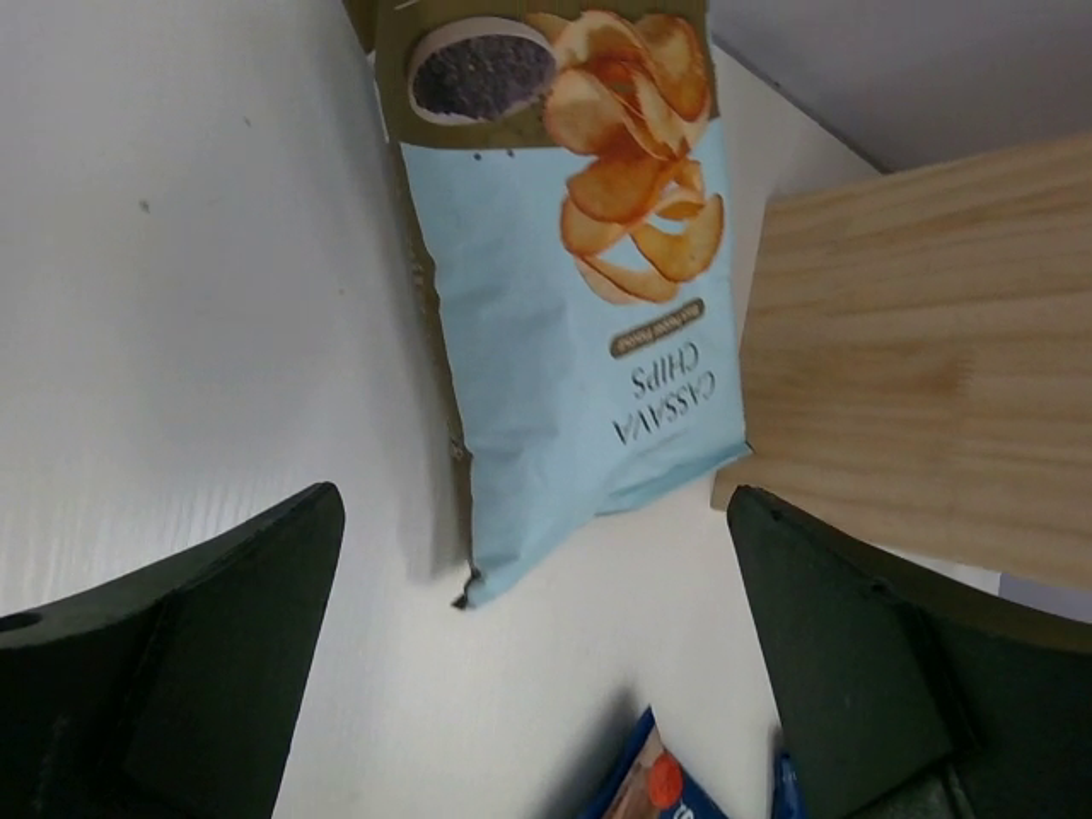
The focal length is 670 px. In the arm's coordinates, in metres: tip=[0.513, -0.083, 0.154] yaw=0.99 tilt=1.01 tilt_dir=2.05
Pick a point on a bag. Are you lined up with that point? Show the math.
Bag: at (555, 135)
Going straight down, the gripper lands at: (321, 450)
Offset right in the image ≈ 0.045 m
Offset up in the image ≈ 0.108 m
Image right, in the arm's axes = (cos(yaw), sin(yaw)) = (cos(0.99), sin(0.99)) = (0.549, 0.836)
Image up, in the arm's axes = (-sin(yaw), cos(yaw)) = (-0.836, 0.549)
Move = offset right · image right + offset up · image up = 0.045 · (0.549, 0.836) + 0.108 · (-0.836, 0.549) = (-0.066, 0.097) m
Goal = tip + move = (0.513, -0.083) + (-0.066, 0.097) = (0.447, 0.014) m
Distance to move = √((-0.066)² + 0.097²) = 0.117 m
Lined up (within 0.02 m)? 0.117 ≥ 0.02, so no
